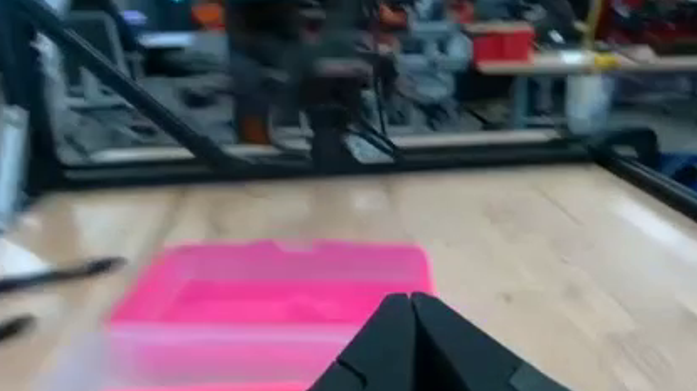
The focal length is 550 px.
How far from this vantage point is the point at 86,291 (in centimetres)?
45.2

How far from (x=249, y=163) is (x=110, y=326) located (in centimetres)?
38.5

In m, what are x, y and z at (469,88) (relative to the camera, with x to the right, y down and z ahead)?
(0.496, -0.440, 2.254)

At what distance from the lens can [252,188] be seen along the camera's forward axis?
0.68m

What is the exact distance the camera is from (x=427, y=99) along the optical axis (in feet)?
7.17

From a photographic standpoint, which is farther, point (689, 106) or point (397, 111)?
point (689, 106)

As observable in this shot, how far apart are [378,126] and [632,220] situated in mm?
324

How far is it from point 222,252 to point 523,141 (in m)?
0.50

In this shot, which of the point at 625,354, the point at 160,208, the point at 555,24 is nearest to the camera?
the point at 625,354

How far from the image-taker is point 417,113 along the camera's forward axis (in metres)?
2.21

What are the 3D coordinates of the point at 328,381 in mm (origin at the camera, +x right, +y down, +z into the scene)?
(-3, 23, 68)

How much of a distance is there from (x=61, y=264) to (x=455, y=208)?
0.40 m

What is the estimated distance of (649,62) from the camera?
7.269 feet

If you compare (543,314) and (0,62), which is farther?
(0,62)

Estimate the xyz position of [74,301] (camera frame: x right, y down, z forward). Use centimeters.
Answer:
(-22.0, 8.5, 43.5)

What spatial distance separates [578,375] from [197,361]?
23.7 cm

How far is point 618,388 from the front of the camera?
12.75 inches

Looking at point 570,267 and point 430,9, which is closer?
point 570,267

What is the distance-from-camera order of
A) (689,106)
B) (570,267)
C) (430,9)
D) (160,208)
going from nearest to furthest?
(570,267), (160,208), (430,9), (689,106)

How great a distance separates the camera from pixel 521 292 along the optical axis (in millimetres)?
431

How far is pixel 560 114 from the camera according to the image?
3.64 metres

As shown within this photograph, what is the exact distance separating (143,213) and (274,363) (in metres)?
0.35

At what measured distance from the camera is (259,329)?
32.5cm
